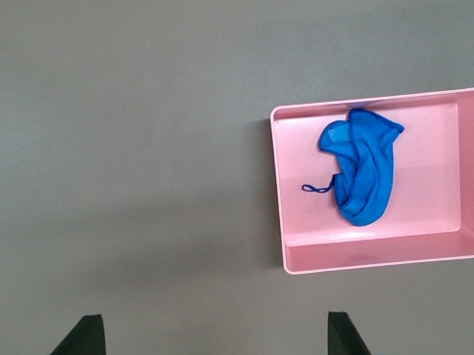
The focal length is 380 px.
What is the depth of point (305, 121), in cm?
62.0
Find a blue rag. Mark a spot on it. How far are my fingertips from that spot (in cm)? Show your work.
Where the fingertips would meet: at (216, 320), depth ≈ 16.4 cm
Blue rag: at (361, 141), depth ≈ 60.5 cm
Forward = object depth − fingertip depth = 60.5 − 16.4 = 44.1 cm
Right of the fingertips ≈ 20.3 cm
Down from the fingertips ≈ -12.6 cm
Total distance = √(forward² + right² + down²) = √(44.1² + 20.3² + (-12.6)²) = 50.2 cm
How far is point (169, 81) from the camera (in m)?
0.616
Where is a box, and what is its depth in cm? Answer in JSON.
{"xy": [447, 209], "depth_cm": 63.6}
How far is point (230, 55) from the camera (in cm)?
60.8
